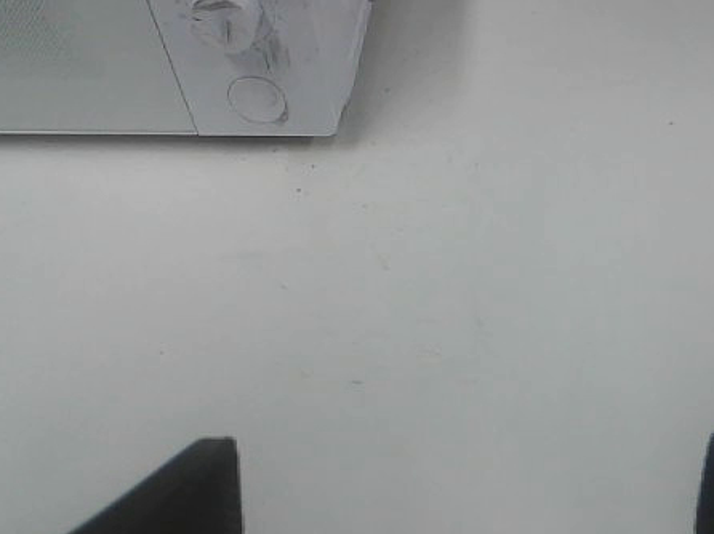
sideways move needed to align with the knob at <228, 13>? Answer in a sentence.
Seen from the wrist camera, the knob at <228, 13> is offset from the fingertips by 4.8 inches left.
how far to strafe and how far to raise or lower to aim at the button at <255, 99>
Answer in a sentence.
Aiming the tool tip at the button at <255, 99> without moving forward requires 4.9 inches left and 0.1 inches up.
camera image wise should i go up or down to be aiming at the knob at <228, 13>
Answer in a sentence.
Judging by the wrist camera, the tool tip reaches alignment with the knob at <228, 13> by moving up.
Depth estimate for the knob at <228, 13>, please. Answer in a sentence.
The camera is separated from the knob at <228, 13> by 17.2 inches.
